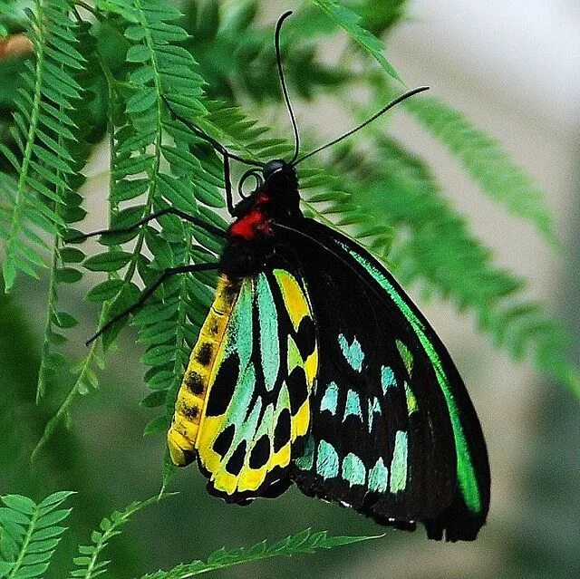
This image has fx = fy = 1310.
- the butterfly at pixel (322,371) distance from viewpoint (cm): 25
